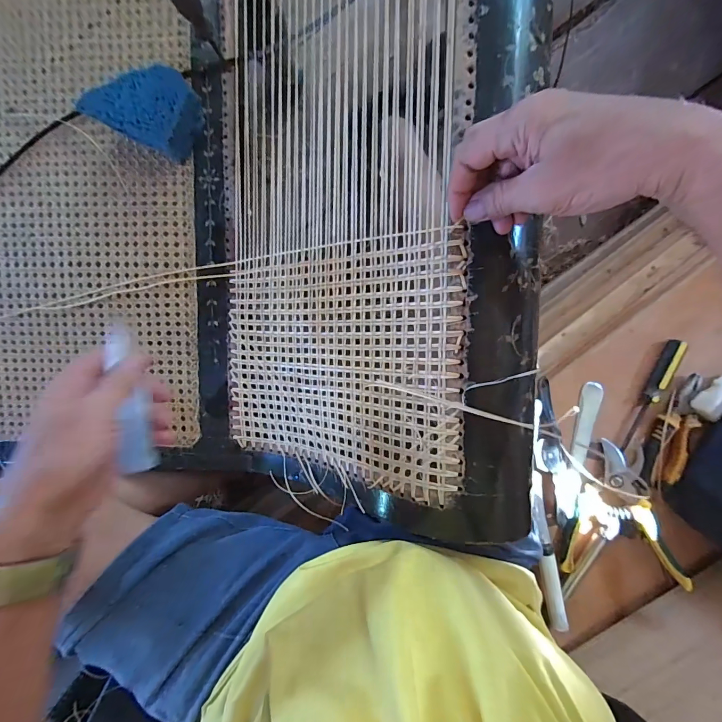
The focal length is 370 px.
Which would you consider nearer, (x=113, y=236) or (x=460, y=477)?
(x=460, y=477)

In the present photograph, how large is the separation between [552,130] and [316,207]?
24.9 cm

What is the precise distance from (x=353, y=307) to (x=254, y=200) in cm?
19.7

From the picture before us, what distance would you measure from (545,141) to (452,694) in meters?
0.346

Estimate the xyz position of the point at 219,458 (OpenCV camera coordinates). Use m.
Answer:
(-0.193, 0.133, 0.496)

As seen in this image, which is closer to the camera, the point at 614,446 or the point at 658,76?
the point at 614,446

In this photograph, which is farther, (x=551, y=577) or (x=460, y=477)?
(x=551, y=577)

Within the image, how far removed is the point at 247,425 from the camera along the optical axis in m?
0.477

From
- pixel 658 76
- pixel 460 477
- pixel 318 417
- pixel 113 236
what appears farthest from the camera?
pixel 658 76

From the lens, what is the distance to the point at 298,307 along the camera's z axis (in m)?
0.420

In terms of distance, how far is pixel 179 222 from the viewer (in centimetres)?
46.4

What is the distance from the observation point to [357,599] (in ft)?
1.000

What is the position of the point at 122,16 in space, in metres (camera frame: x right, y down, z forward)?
(-0.293, -0.424, 0.450)

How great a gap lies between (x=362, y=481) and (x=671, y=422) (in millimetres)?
410

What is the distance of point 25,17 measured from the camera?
453mm

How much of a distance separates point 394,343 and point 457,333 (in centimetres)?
6.2

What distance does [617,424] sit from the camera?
0.494 meters

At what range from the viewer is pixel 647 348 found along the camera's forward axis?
48.4 centimetres

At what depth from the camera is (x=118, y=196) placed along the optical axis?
466 millimetres

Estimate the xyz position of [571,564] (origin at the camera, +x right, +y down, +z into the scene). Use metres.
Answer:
(0.283, 0.274, 0.493)

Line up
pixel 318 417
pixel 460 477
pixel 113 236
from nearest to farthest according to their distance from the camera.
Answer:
1. pixel 460 477
2. pixel 318 417
3. pixel 113 236

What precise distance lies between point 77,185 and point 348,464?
19.27 inches

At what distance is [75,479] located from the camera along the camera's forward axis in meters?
0.249
